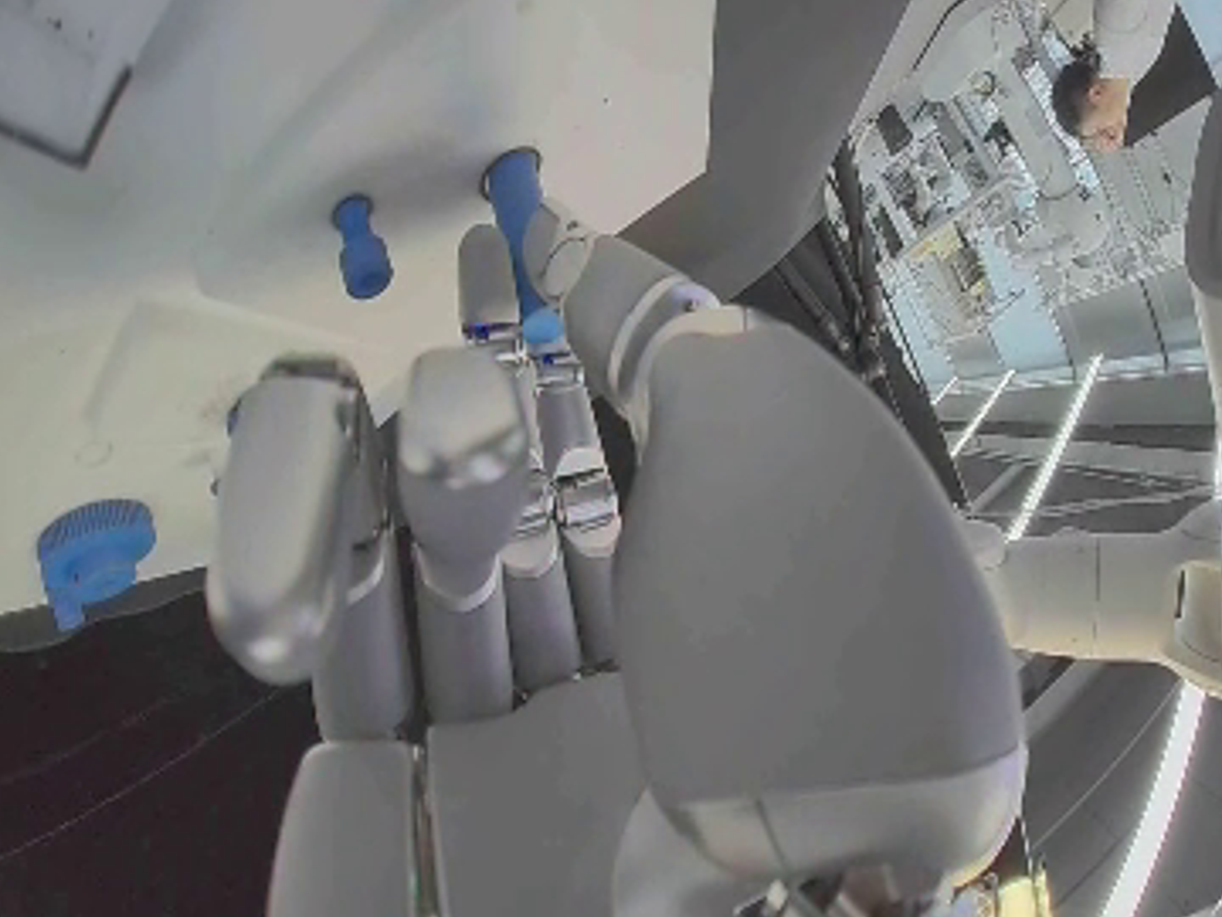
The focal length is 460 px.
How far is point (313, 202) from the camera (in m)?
0.09
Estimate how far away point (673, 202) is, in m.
0.25
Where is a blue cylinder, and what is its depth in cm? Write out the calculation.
Position in the image: (364, 259)
Endpoints: (348, 199), (373, 298)
Size in the image = √((373 - 348)² + (298 - 199)²) = 102 px
Actual size ≈ 2.3 cm
Depth = focal length × actual size / size in the image = 460 × 2.3 / 102 = 10.4 cm
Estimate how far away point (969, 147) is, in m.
2.57
